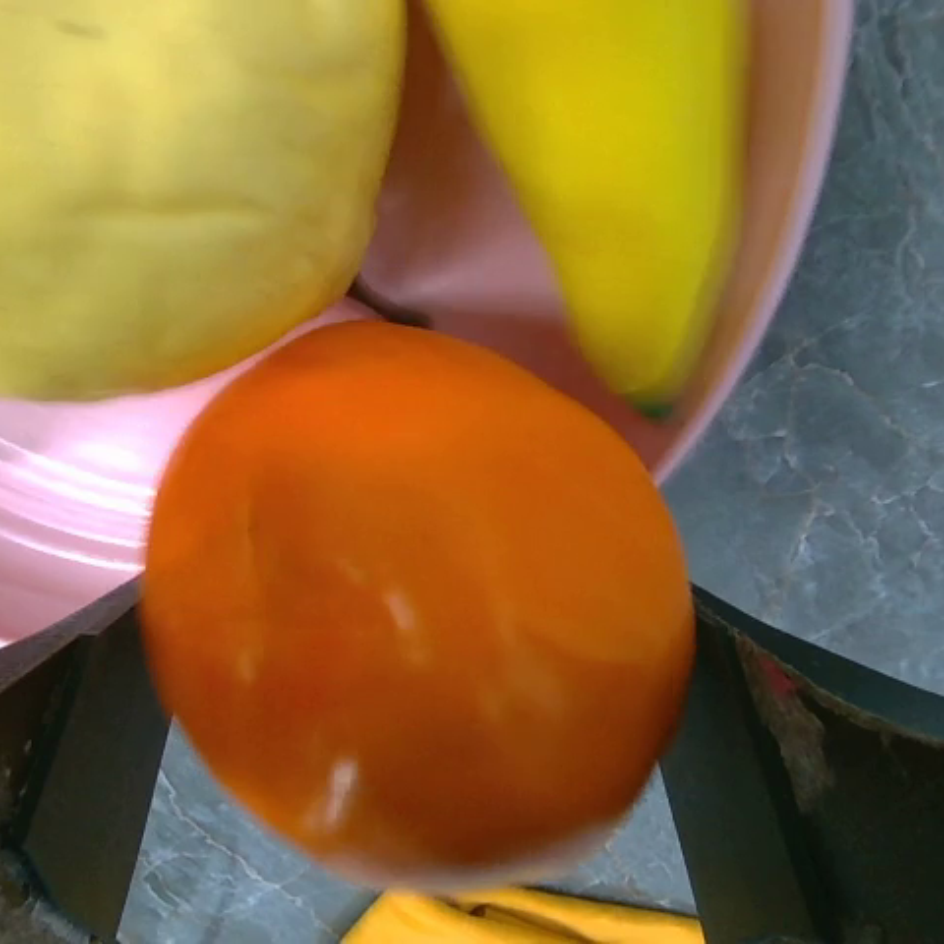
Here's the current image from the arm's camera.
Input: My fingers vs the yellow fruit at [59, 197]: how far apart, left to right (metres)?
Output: left: 0.029 m
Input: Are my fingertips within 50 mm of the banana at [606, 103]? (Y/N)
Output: N
